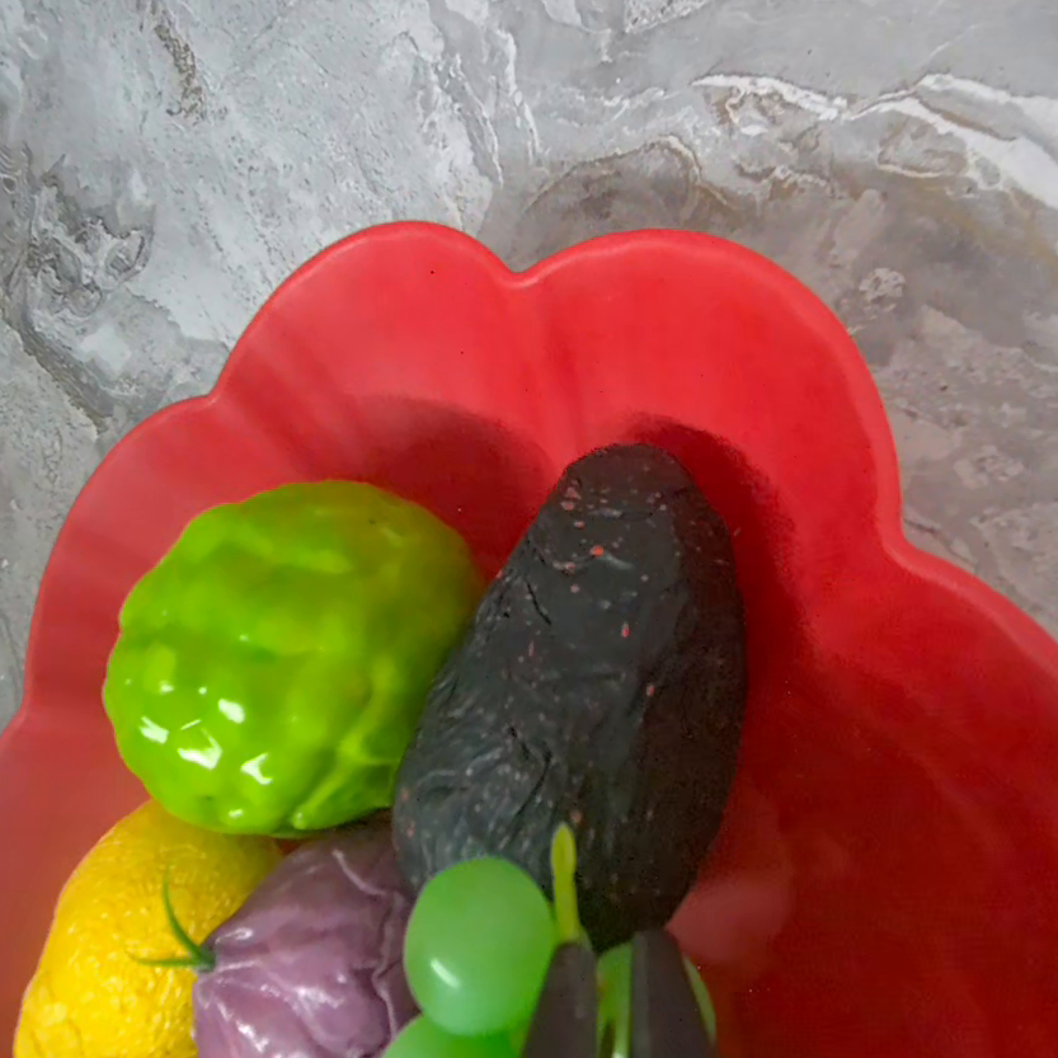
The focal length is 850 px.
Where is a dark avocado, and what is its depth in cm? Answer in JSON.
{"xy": [578, 728], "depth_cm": 13.4}
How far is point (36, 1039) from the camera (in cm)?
17.7
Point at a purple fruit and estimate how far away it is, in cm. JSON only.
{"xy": [299, 998], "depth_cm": 14.7}
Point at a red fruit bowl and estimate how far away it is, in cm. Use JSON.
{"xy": [934, 924], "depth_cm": 13.3}
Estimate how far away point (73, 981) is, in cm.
17.4
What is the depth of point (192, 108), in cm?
33.2
